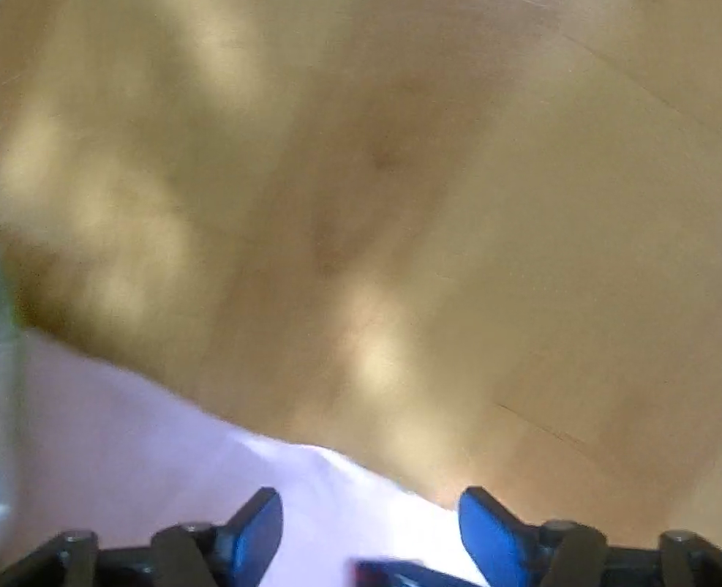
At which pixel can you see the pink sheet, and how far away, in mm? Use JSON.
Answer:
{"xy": [132, 412], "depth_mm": 275}

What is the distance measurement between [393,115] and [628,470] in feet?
0.95

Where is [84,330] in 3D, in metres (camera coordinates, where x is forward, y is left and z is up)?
(0.313, 0.174, -0.019)

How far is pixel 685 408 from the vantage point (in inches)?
12.95

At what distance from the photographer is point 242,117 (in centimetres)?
28.0

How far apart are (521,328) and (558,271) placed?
0.135 ft

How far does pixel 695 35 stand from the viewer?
0.26 m

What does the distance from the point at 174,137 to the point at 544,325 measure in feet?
0.79

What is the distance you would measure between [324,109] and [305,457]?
0.657ft

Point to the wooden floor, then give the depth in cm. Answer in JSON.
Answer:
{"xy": [439, 163], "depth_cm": 29.1}

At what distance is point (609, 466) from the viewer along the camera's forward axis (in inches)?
13.72

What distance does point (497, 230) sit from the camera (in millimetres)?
302

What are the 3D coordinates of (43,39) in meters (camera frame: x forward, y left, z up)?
(0.252, 0.181, 0.152)

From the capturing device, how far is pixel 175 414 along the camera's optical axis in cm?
29.3

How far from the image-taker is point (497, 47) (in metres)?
0.27

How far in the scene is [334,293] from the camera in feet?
1.03
